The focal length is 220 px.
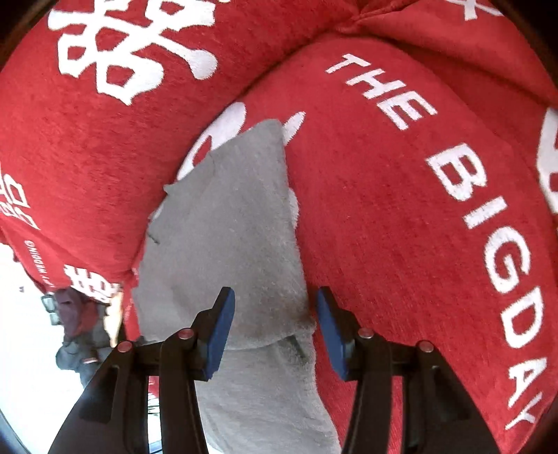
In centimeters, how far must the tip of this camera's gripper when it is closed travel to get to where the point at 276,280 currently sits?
2.3

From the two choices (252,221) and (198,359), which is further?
(252,221)

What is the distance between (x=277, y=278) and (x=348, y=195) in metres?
0.076

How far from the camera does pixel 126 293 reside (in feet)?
2.050

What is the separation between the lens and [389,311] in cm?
11.4

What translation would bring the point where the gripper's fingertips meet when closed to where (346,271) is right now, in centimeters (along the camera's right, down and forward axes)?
(4.5, -1.4, 0.7)

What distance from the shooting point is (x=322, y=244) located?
14.8 centimetres

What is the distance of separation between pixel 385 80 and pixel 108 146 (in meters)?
0.296

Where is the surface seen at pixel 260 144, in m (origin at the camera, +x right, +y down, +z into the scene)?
(-0.013, -0.079, 0.172)

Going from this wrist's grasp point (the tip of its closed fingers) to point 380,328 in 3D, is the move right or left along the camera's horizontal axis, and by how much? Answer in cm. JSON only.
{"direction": "right", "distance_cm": 6.4}

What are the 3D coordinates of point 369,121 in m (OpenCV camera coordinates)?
(0.069, -0.086, 0.132)

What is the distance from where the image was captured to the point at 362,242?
131 millimetres

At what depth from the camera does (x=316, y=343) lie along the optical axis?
0.135m

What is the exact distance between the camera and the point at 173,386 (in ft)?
0.163

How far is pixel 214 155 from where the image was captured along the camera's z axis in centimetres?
21.6

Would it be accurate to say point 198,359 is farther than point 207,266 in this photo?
No

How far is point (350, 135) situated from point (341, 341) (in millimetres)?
137

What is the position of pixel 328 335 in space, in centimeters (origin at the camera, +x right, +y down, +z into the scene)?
(2.4, 4.6, 9.1)

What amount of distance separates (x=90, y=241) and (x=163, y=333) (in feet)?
0.893

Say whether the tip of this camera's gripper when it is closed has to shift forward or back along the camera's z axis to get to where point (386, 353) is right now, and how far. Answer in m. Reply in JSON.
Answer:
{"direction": "back", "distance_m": 0.066}

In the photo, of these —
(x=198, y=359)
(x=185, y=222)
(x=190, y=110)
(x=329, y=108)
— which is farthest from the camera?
(x=185, y=222)

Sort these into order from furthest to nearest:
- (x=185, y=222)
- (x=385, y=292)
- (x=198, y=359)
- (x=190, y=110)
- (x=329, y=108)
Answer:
(x=185, y=222)
(x=190, y=110)
(x=329, y=108)
(x=385, y=292)
(x=198, y=359)

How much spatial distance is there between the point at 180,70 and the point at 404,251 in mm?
239

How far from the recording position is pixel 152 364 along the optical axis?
0.064 metres

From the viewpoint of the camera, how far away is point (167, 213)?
294 mm

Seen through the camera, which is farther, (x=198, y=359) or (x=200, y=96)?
(x=200, y=96)
